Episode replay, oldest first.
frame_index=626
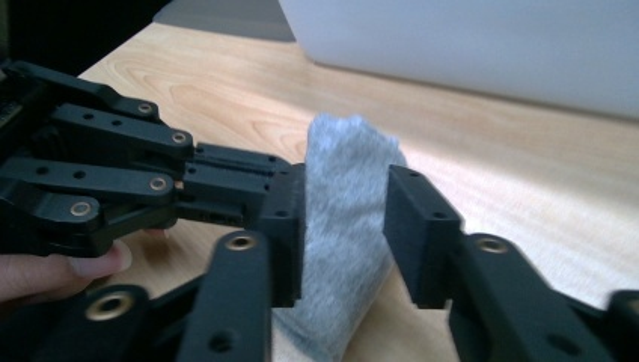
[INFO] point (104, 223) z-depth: 4.0 inches
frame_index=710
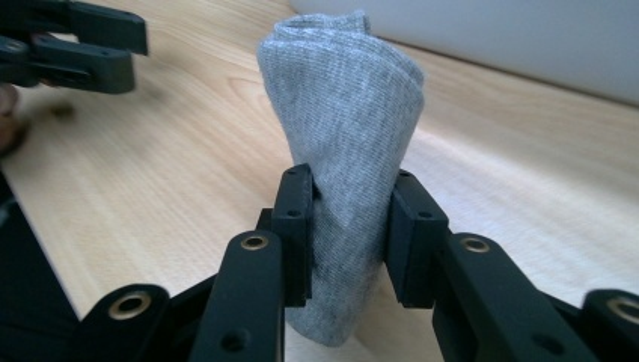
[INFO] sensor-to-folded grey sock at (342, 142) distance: 3.1 inches
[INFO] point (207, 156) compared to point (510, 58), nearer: Point (510, 58)
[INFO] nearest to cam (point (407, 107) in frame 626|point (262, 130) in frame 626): Point (407, 107) in frame 626
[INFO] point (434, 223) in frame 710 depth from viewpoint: 2.9 inches
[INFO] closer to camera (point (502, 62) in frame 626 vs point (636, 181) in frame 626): Point (636, 181) in frame 626
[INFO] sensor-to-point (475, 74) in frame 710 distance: 6.3 inches
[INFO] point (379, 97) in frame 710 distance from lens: 2.9 inches
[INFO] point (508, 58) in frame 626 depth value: 5.8 inches
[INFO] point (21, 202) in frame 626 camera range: 3.7 inches
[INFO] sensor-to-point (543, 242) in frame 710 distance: 4.5 inches
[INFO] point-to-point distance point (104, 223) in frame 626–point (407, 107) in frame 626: 6.1 inches
